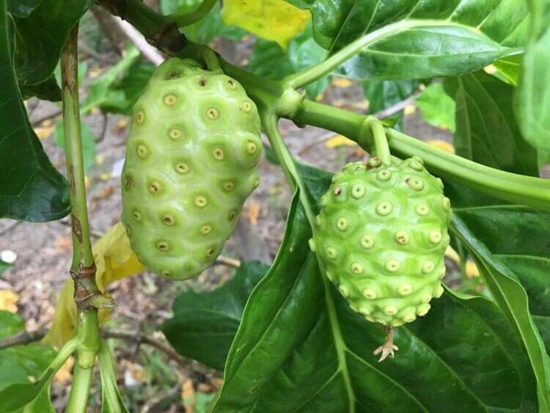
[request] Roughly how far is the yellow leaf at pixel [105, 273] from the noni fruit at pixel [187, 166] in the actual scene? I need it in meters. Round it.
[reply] Roughly 0.15 meters.
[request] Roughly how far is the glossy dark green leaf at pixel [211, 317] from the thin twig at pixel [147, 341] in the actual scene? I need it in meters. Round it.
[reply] Roughly 0.08 meters.
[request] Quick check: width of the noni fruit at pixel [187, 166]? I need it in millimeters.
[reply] About 56 millimeters across.
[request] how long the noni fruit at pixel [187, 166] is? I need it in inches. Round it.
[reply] It's about 3 inches long.
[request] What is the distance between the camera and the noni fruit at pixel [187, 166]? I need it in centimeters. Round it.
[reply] It's 40 centimeters away.
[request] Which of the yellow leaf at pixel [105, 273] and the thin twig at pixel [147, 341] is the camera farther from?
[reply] The farther one is the thin twig.
